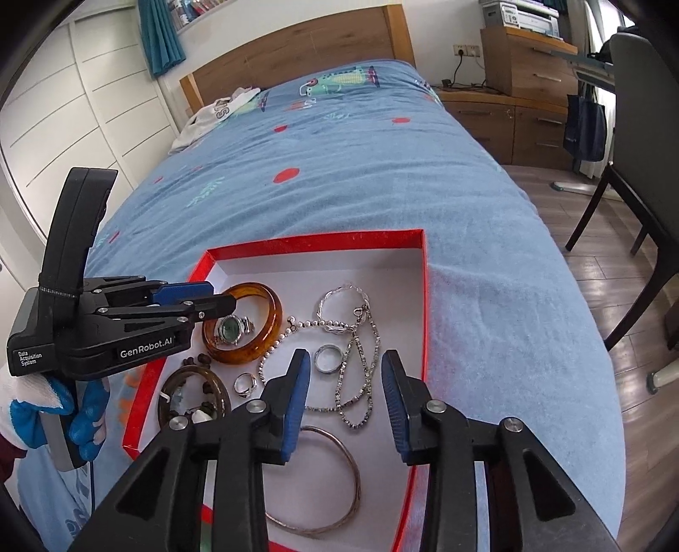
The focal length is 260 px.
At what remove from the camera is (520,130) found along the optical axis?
3.230ft

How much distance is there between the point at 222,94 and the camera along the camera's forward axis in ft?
4.209

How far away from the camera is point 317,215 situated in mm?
273

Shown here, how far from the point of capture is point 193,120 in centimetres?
115.7

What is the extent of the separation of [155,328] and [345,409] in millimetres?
118

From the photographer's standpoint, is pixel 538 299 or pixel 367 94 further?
pixel 367 94

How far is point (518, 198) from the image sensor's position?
0.831 feet

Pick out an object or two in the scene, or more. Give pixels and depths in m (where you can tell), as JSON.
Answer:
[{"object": "brown bangle", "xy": [193, 397]}, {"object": "small green-faced watch", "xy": [232, 329], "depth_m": 0.189}, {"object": "red box", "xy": [418, 238], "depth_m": 0.169}, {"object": "stone-set ring", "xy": [245, 384]}, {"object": "plain silver ring", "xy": [327, 358]}, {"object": "thin silver bangle", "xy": [335, 480]}]

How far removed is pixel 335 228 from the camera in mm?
251

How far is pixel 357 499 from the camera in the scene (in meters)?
0.108

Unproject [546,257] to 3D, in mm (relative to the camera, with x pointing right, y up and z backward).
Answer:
(183, 29, -185)

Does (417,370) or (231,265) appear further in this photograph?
(231,265)

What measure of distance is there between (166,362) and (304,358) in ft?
0.517

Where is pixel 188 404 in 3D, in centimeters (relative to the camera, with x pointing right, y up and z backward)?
(-12.7, -9.2, -16.9)

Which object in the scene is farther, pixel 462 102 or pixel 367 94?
pixel 462 102

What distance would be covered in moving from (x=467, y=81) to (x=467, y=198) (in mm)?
1598

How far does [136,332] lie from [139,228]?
20.77 inches

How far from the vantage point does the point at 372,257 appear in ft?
0.634
